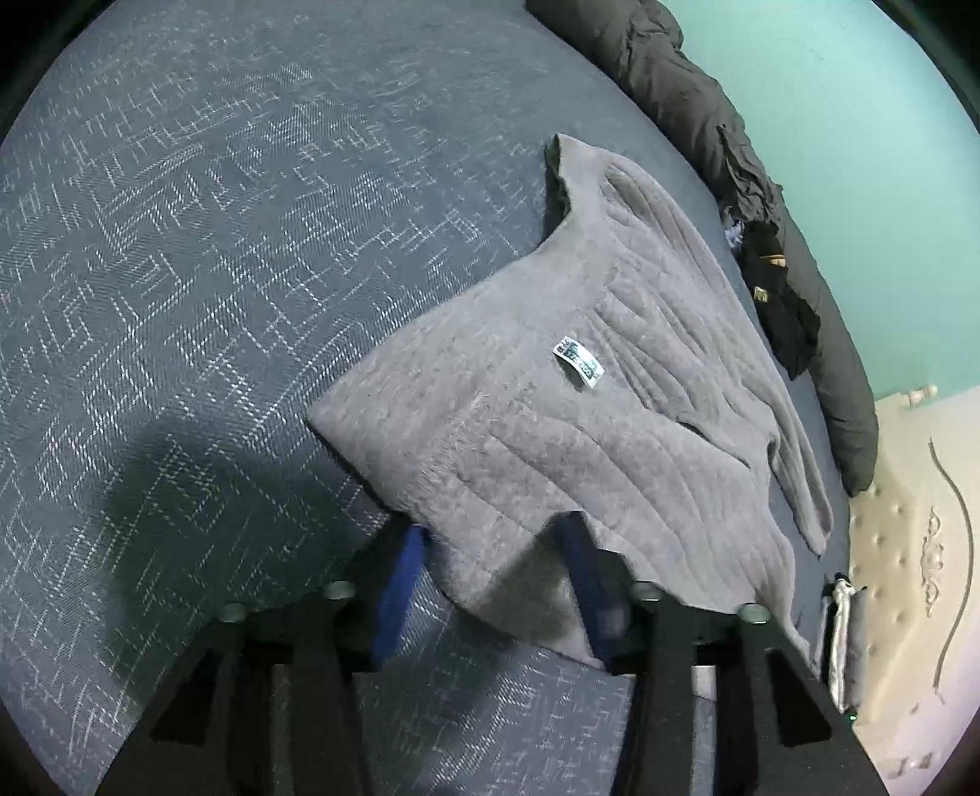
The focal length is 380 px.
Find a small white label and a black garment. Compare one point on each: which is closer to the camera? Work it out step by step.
Small white label: at (579, 363), depth ≈ 15.8 cm
Black garment: at (787, 307), depth ≈ 56.3 cm
Comparison: 15.8 < 56.3
Closer: small white label
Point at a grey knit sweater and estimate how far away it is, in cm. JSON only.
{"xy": [552, 429], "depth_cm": 13.8}
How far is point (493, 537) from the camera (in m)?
0.123
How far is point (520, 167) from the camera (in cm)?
20.1
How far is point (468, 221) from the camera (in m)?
0.160
